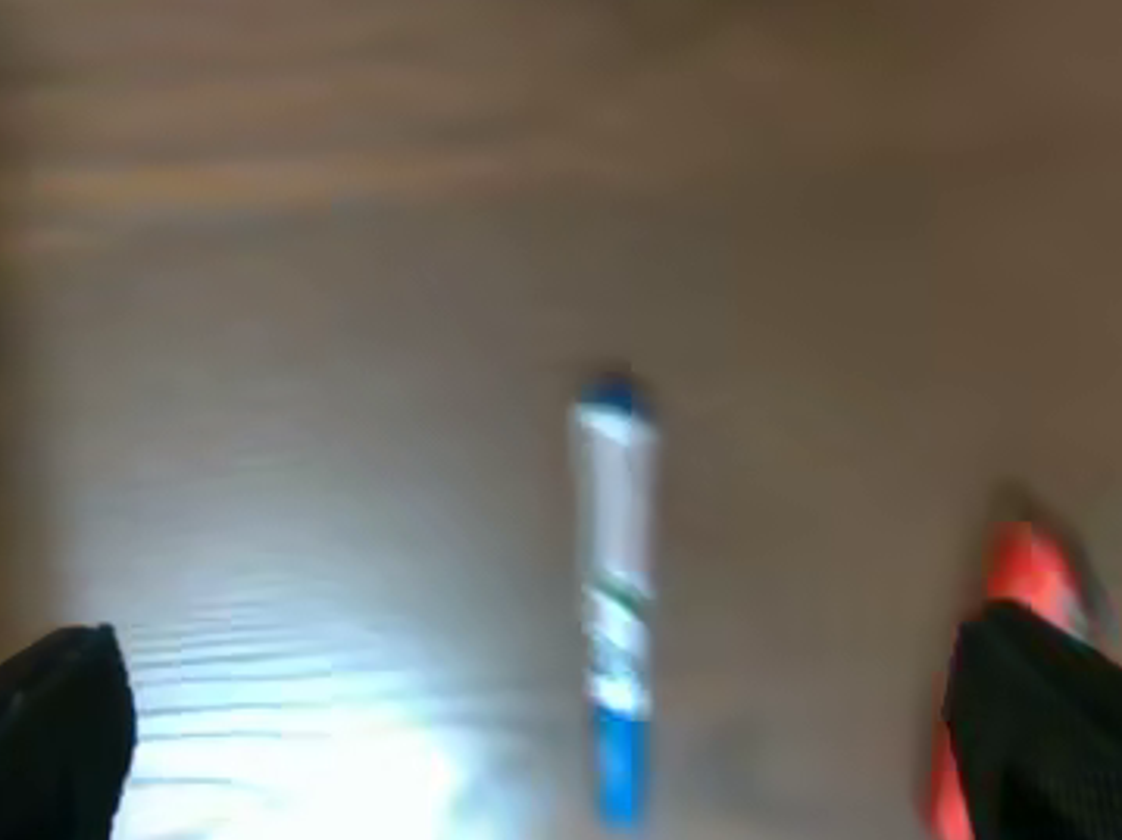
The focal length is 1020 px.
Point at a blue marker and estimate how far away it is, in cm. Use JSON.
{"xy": [611, 413], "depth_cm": 32.5}
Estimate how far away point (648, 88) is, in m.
0.323
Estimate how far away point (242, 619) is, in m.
0.323
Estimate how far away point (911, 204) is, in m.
0.329
